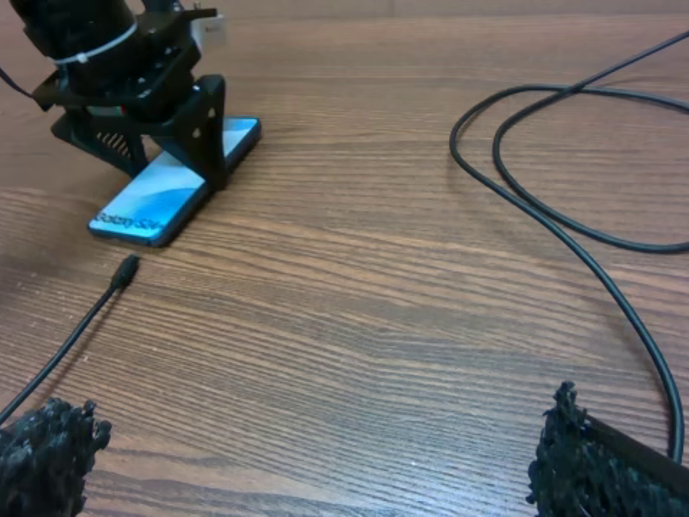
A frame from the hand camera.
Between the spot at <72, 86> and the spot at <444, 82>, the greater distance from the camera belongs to the spot at <444, 82>.
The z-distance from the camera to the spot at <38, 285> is 31.4 cm.
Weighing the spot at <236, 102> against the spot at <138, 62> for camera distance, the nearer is the spot at <138, 62>.
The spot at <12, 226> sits 36.3 cm from the camera.
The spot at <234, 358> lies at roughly 26.1 cm from the camera.
